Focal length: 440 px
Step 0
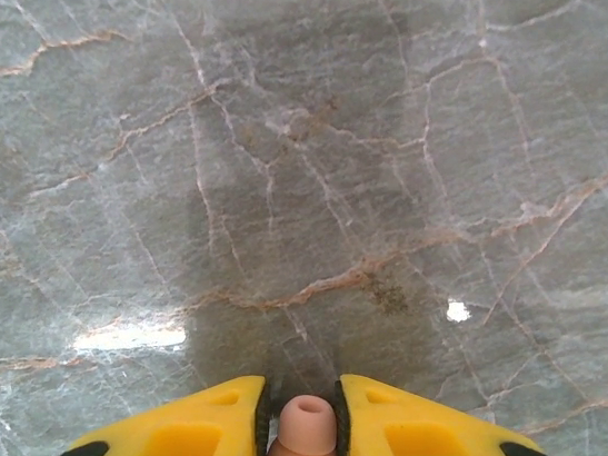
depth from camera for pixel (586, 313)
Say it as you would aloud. Three inches.
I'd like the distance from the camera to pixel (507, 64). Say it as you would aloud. Three inches.
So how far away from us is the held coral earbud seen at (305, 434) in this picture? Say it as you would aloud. Three inches.
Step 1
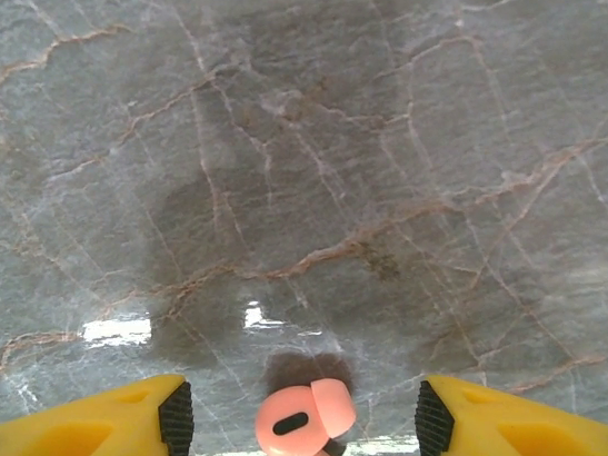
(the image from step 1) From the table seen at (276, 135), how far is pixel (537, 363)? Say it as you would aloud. Three inches.
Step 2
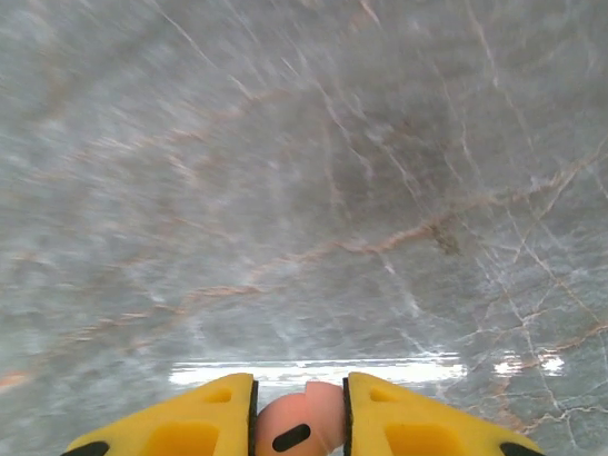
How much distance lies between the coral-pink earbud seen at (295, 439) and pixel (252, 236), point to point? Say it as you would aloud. Three inches.
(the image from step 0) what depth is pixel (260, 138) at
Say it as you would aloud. Three inches.
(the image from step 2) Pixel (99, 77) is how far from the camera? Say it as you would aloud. Six inches.
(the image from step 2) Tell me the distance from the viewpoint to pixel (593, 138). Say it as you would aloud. Five inches.
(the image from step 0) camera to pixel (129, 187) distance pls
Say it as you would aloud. Three inches.
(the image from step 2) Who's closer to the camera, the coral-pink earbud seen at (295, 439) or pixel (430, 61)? The coral-pink earbud seen at (295, 439).
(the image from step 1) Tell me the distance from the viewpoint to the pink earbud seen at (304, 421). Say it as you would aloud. Four inches.
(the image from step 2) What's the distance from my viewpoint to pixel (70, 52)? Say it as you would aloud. Six inches.
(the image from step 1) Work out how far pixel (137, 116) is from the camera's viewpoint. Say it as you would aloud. Three inches.
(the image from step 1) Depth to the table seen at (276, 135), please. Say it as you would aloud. Three inches.
